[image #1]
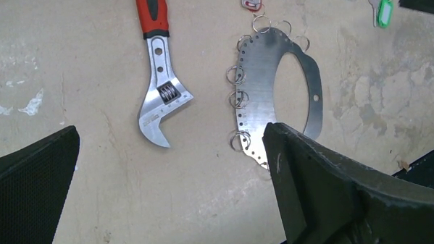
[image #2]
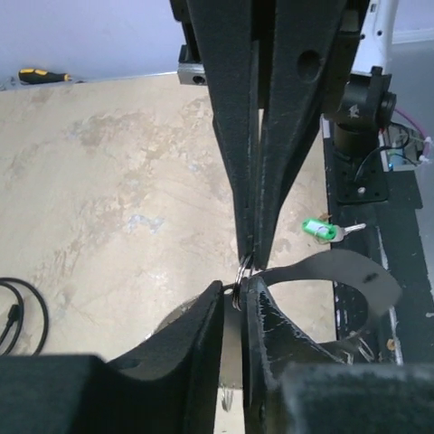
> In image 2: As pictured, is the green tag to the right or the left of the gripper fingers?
right
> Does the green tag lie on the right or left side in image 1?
right
